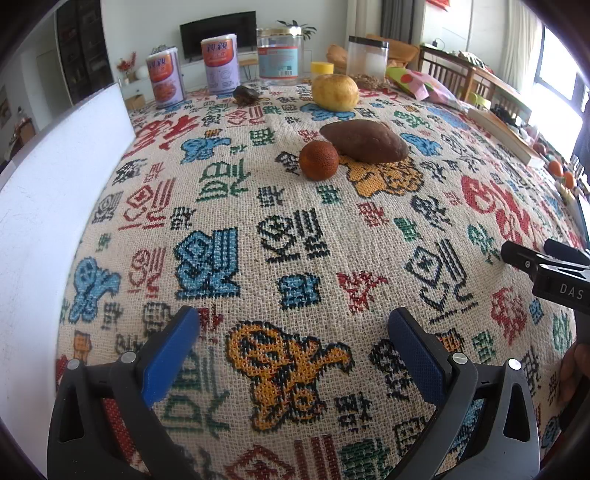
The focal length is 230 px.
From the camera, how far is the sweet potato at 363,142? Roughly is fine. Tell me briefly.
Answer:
The depth is 17 cm.
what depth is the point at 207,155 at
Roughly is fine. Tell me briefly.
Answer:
The camera is 21 cm from the point at 207,155.
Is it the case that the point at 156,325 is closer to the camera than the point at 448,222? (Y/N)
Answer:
Y.
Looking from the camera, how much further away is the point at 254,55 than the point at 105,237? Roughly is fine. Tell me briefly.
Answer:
It's 169 cm deeper.
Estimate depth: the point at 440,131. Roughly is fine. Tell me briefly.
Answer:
I'd say 26 cm.
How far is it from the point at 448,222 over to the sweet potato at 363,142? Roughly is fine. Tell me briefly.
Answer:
Just about 10 cm.
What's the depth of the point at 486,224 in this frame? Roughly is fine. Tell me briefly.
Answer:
About 15 cm.
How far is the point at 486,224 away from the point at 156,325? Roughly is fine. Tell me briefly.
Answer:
Best guess: 27 cm.
